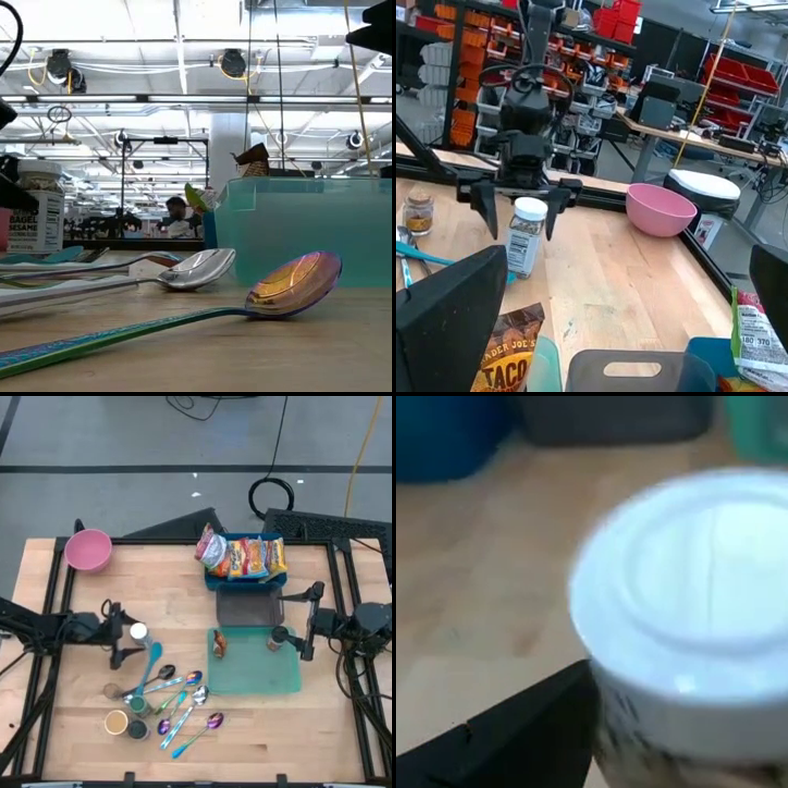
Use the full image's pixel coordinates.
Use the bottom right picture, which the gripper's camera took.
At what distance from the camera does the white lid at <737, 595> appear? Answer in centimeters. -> 8 cm
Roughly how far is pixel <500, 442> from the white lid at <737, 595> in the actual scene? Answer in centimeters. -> 30 cm
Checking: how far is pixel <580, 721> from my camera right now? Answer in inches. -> 4 in
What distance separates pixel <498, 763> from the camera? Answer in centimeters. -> 7 cm
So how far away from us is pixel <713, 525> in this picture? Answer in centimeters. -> 9 cm
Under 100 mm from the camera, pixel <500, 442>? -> No
